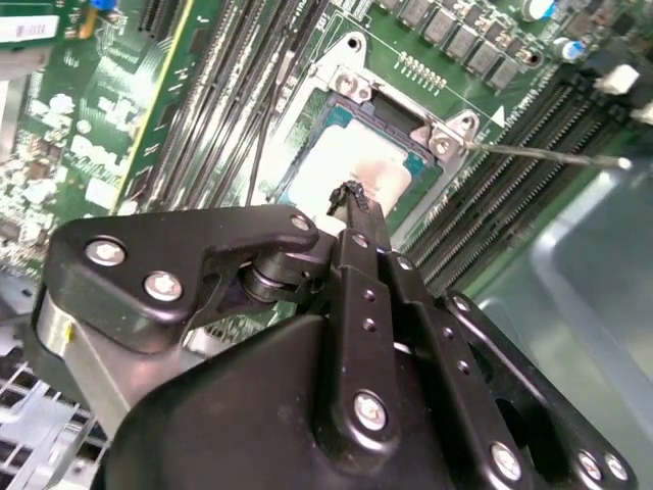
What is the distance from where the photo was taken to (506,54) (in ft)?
0.51

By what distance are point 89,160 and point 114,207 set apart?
0.04m

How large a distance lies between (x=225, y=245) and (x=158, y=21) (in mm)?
104

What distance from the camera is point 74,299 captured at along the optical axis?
69 mm

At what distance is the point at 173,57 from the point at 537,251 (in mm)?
175

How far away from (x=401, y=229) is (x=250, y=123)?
84mm

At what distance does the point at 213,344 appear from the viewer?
0.24m

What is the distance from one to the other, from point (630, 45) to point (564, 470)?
155mm

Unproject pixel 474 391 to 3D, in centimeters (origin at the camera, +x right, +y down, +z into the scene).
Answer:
(3.0, 3.0, 8.1)

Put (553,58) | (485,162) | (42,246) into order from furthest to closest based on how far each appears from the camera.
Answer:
(42,246) → (485,162) → (553,58)

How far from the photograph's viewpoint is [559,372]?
0.494 feet

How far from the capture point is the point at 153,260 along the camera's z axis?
0.08 metres

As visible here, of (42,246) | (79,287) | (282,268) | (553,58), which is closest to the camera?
(79,287)

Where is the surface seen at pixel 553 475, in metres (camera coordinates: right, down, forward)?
(0.047, 0.048, 0.082)

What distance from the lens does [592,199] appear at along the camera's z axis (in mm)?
179

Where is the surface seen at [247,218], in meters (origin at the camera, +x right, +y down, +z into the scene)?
(-0.020, -0.006, 0.106)

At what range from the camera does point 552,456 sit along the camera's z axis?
8.5 cm

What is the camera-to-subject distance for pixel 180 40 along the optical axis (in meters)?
0.13

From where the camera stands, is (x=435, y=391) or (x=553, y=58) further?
(x=553, y=58)

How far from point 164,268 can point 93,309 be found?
14 mm

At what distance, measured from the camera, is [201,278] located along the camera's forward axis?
3.18 inches

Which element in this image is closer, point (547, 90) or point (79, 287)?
point (79, 287)

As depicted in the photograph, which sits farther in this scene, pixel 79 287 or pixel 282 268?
pixel 282 268
